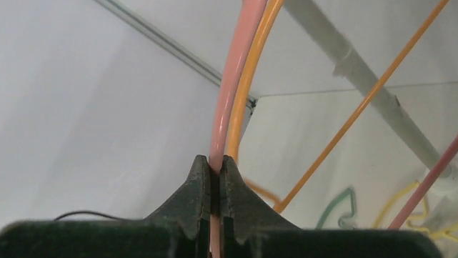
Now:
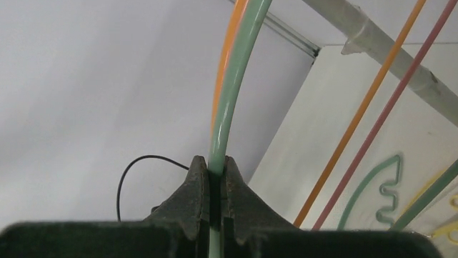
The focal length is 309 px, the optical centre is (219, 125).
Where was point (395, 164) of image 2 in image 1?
[348, 197]
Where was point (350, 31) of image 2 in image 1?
[338, 55]
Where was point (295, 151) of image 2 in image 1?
hidden
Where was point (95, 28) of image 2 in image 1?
[28, 76]
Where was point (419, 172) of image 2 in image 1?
[372, 202]
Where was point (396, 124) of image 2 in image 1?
[342, 161]
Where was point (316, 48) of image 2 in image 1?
[253, 100]
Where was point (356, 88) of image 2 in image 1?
[299, 132]
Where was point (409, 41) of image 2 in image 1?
[340, 88]
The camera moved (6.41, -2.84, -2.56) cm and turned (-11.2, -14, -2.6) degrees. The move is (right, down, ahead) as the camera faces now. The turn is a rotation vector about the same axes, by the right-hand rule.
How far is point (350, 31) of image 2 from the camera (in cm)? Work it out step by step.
Match in image 1: (338, 55)
Lens distortion: small
With the camera's turn undone = (338, 55) rotated by (11.2, 14, 2.6) degrees = (455, -20)
Shift in x = 455 - 350 = 105 px
Pixels from centre = 455 - 219 = 236 px
Depth = (focal length * move right - pixels from centre * move ahead) / shift = (309 * 6.41 - 236 * (-2.56)) / 105 = (1980.69 - (-604.16)) / 105 = 2584.85 / 105 = 24.6 cm
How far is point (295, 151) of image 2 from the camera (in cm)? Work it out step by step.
Match in image 1: hidden, so can't triangulate
Estimated depth ~ 83.9 cm
